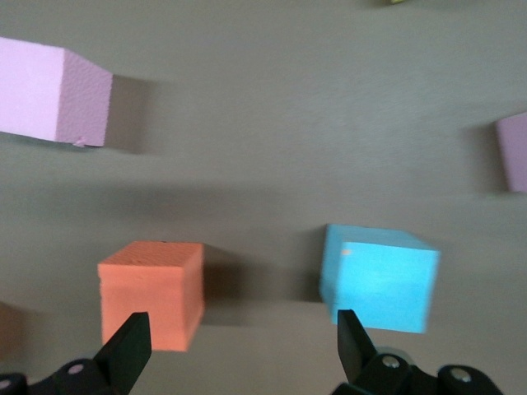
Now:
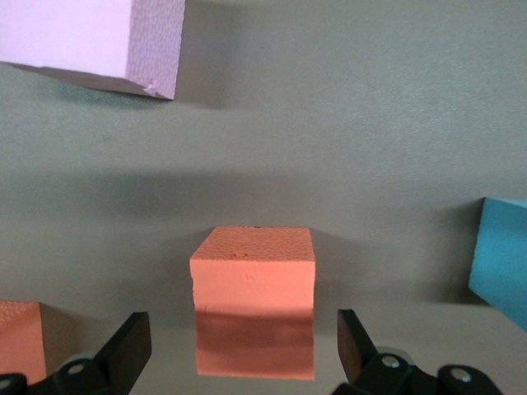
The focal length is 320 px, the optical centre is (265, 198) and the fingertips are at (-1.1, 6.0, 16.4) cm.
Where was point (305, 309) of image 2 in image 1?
[177, 301]
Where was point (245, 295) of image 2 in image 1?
[136, 291]
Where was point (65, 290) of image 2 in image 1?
[15, 289]
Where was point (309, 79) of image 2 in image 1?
[206, 134]
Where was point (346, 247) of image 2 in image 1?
[231, 258]
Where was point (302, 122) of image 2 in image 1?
[201, 164]
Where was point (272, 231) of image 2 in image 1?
[173, 245]
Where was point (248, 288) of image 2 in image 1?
[138, 286]
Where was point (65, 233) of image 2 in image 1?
[17, 244]
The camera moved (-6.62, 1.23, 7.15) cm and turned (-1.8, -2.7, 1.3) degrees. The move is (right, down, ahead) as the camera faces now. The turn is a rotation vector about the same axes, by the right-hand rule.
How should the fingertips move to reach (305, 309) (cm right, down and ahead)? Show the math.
In image 1: (177, 301)
Lens distortion: small
Corrected for the turn = (177, 301) rotated by (1.8, 2.7, -1.3) degrees = (196, 291)
Parallax in x = 196 - 305 = -109 px
Pixels from centre = 196 - 265 = -69 px
Depth = (focal length * move right - pixels from centre * move ahead) / parallax = (320 * (-6.62) - (-69) * 7.15) / (-109) = (-2118.4 - (-493.35)) / (-109) = -1625.05 / (-109) = 14.9 cm
Right of the camera = (x - centre x) * depth / focal length = (305 - 265) * 14.9 / 320 = 1.9 cm
Down from the camera = (y - centre y) * depth / focal length = (309 - 198) * 14.9 / 320 = 5.2 cm
Offset = (right, down, depth) - fingertips = (1.9, 5.2, 14.9) - (-1.1, 6.0, 16.4) = (3.0, -0.8, -1.5) cm
If I closed now, would that point be between the fingertips? maybe
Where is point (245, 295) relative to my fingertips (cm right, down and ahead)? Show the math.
In image 1: (136, 291)
Lens distortion: small
Corrected for the turn = (136, 291) rotated by (1.8, 2.7, -1.3) degrees = (156, 281)
Parallax in x = 156 - 245 = -89 px
Pixels from centre = 156 - 265 = -109 px
Depth = (focal length * move right - pixels from centre * move ahead) / parallax = (320 * (-6.62) - (-109) * 7.15) / (-89) = (-2118.4 - (-779.35)) / (-89) = -1339.05 / (-89) = 15.0 cm
Right of the camera = (x - centre x) * depth / focal length = (245 - 265) * 15.0 / 320 = -0.9 cm
Down from the camera = (y - centre y) * depth / focal length = (295 - 198) * 15.0 / 320 = 4.5 cm
Offset = (right, down, depth) - fingertips = (-0.9, 4.5, 15.0) - (-1.1, 6.0, 16.4) = (0.2, -1.5, -1.4) cm
If I closed now, would that point be between the fingertips? maybe
